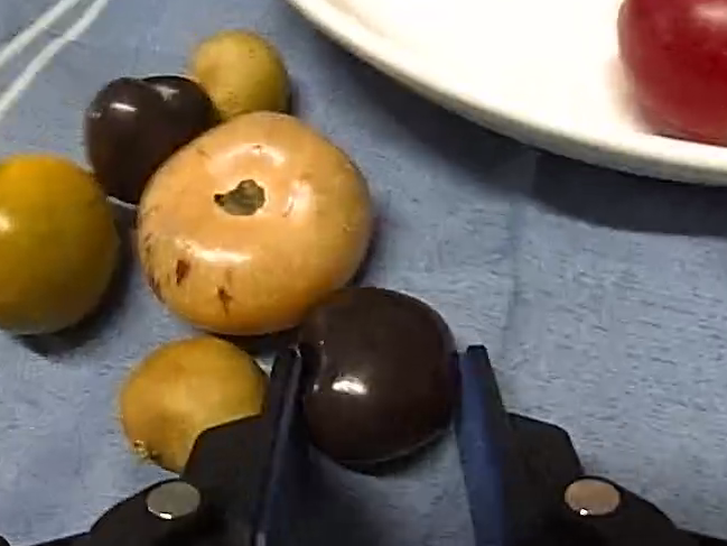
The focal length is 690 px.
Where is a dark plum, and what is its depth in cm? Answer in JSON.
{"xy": [381, 377], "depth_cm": 11.0}
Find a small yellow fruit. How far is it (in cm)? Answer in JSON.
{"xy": [190, 399], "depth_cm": 10.9}
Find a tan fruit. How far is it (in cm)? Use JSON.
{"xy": [255, 222], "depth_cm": 12.4}
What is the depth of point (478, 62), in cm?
17.1
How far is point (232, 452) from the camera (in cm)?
9.1
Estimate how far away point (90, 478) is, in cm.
12.1
